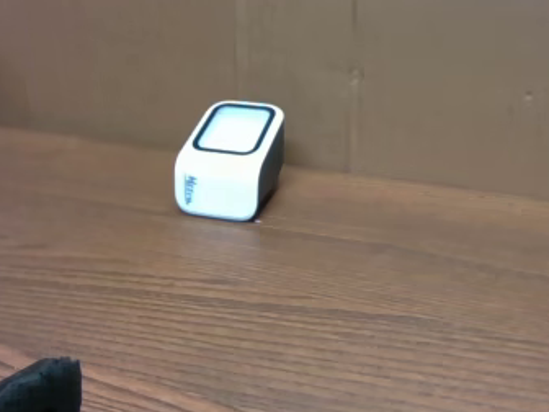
the scanner less than 20 cm from the end effector fingertips
No

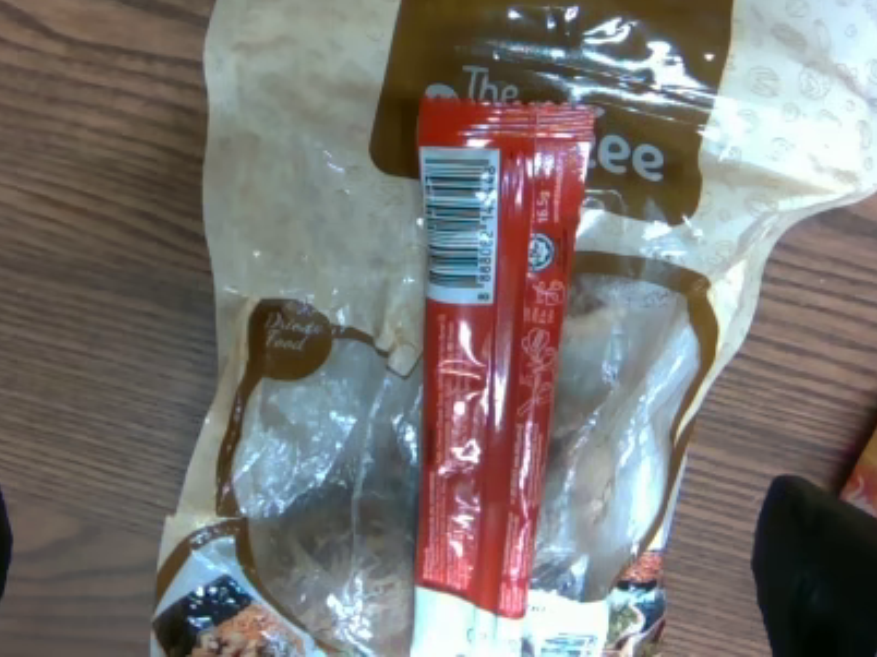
the tan pouch at (326, 134) less than 4 cm from the end effector fingertips
No

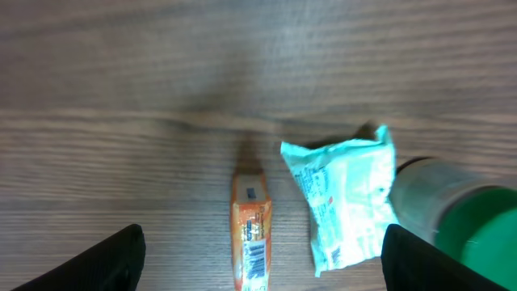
the small orange bar at (252, 234) less than 20 cm from the end effector fingertips
Yes

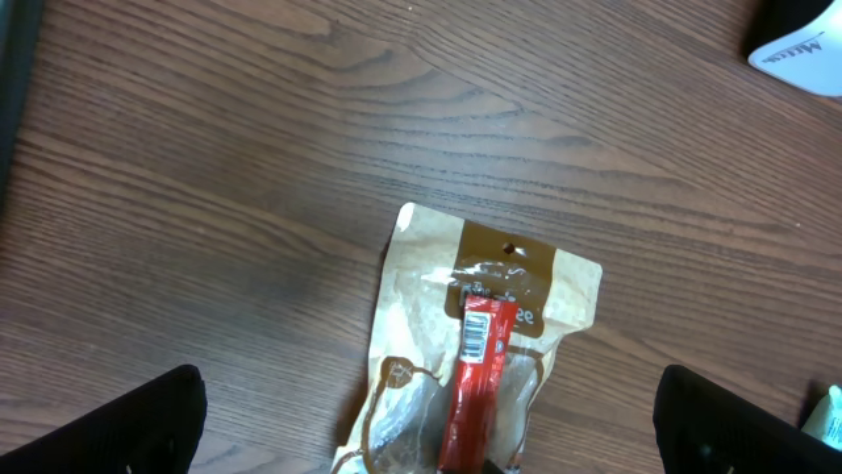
the far-end barcode at (476, 328) less than 30 cm from the end effector fingertips
Yes

